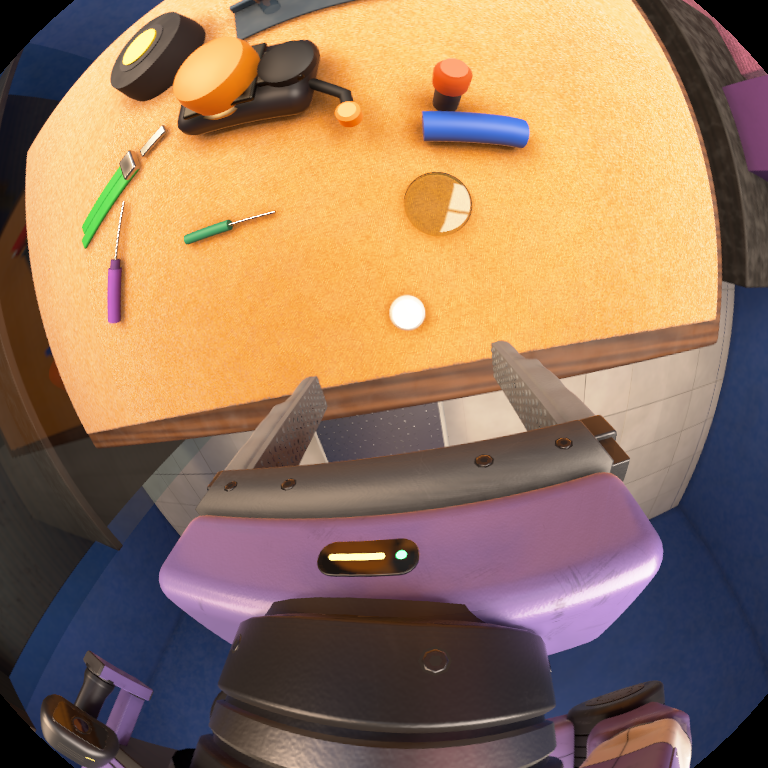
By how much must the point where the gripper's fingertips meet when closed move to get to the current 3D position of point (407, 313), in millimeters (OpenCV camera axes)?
(15, -80, 166)

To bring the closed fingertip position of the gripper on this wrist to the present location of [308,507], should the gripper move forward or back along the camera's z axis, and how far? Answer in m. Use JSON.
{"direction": "back", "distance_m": 0.121}

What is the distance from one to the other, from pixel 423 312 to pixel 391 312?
0.128 feet

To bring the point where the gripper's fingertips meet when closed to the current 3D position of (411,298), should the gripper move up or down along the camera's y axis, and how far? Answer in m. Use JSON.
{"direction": "up", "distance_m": 0.098}

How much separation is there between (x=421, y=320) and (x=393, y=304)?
0.039 m

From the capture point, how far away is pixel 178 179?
29.6 centimetres

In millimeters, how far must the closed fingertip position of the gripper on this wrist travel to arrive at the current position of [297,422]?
73

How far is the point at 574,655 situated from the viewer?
3.166 ft

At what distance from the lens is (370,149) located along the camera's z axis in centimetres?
28.2

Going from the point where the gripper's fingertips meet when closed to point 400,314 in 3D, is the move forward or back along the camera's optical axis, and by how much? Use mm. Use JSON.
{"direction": "forward", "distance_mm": 168}

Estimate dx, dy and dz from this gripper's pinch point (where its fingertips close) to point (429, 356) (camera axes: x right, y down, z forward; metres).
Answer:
(0.047, -0.031, 0.203)

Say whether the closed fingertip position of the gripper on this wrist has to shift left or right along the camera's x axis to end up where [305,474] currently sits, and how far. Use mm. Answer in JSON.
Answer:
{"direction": "left", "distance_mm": 35}

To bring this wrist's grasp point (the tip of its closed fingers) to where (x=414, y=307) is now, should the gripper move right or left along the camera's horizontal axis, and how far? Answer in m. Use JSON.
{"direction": "right", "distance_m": 0.023}

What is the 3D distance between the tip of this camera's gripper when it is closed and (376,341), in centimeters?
20.8

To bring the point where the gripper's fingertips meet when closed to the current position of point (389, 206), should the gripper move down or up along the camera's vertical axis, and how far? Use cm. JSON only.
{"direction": "up", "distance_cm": 20.8}

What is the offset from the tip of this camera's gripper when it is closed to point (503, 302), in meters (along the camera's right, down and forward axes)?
(0.139, -0.099, 0.164)

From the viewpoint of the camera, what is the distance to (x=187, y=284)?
367 mm

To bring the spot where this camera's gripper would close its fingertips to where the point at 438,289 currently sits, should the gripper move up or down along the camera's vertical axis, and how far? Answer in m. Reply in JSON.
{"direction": "up", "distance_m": 0.112}

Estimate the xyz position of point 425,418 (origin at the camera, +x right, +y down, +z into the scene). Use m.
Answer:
(0.151, 0.125, 1.069)

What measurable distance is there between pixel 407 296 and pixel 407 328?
4.0cm
